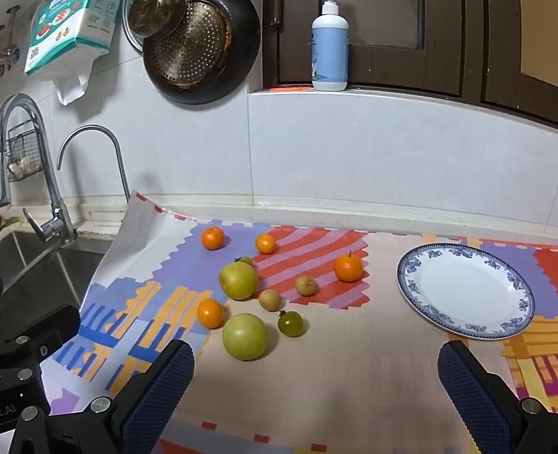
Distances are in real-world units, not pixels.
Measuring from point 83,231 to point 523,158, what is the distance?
37.32 inches

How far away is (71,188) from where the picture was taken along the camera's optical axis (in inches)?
26.24

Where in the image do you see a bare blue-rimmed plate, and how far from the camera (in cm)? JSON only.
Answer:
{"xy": [467, 290], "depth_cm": 35.3}

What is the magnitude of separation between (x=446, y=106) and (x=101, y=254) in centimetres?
70.1

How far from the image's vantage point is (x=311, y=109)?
0.450 metres

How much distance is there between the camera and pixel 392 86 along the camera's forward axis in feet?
1.499

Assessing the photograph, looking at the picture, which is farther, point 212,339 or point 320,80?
point 320,80

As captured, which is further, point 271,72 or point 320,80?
point 271,72

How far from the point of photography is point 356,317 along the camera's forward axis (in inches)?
13.21

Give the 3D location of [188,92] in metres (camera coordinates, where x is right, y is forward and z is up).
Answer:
(-0.158, 0.452, 0.227)

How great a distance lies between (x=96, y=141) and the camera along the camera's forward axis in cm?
57.9

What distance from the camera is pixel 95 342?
12.17 inches

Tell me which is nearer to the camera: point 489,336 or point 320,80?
point 489,336

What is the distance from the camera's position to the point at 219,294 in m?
0.391

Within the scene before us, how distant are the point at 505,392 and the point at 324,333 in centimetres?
27.0

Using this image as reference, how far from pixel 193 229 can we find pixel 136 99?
293mm

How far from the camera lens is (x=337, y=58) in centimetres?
40.9

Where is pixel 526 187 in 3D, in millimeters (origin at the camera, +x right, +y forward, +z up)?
(437, 394, 83)
